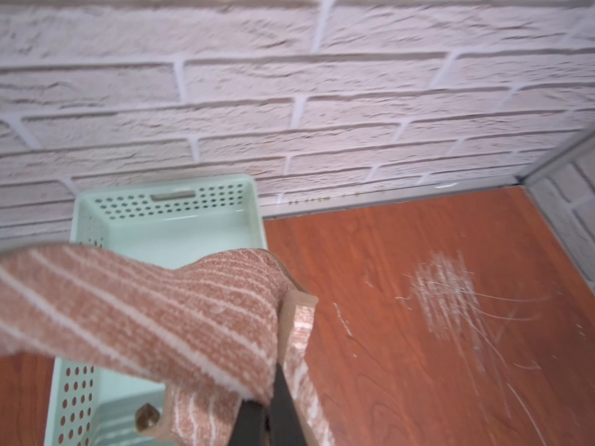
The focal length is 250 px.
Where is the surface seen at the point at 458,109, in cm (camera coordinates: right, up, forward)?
(23.4, 15.7, 40.2)

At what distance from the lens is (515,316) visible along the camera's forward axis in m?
0.467

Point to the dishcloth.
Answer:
(132, 309)

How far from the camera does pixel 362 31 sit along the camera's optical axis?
25.4 cm

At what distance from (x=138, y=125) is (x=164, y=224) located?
0.184 metres

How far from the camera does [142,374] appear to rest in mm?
64

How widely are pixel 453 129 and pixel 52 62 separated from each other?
52.4 cm

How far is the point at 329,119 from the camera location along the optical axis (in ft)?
1.117

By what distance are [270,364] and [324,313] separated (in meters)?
0.344

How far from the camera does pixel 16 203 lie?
0.297m

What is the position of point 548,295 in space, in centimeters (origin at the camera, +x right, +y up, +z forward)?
(43.9, -12.1, 49.6)

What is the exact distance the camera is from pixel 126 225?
38.5 centimetres

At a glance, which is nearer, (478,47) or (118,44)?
(118,44)

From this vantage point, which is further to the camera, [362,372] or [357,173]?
[357,173]

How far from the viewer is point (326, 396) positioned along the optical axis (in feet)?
1.175

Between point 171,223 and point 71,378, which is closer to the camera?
point 71,378

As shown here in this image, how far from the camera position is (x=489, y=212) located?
0.552 metres

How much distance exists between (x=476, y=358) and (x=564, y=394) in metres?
0.138
